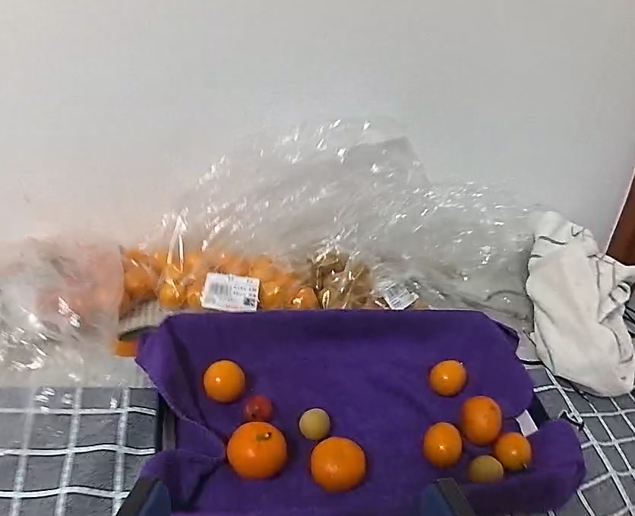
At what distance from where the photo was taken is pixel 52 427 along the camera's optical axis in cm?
31.5

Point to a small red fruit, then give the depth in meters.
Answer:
(258,406), 0.345 meters

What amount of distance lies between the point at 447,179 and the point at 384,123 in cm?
11.6

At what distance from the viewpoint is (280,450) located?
304 mm

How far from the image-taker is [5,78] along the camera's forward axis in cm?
40.2

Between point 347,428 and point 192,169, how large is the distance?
1.074 feet

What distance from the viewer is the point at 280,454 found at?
303 mm

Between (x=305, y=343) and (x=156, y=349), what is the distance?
0.461 feet

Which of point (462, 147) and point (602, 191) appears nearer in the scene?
point (462, 147)

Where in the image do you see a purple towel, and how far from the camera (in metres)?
(349, 356), 0.438 metres

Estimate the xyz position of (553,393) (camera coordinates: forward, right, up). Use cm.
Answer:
(42.8, 24.9, -12.9)

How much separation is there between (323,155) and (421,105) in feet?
0.448

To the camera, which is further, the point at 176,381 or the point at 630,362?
the point at 630,362

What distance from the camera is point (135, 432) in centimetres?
32.9

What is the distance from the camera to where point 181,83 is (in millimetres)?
465

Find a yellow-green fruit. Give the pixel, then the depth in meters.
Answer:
(314,423), 0.340 meters

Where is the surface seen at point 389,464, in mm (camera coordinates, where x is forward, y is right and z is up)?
(334, 58, -158)

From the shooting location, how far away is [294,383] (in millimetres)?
398

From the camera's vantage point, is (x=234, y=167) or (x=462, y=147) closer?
(x=234, y=167)

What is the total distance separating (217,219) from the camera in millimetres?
495
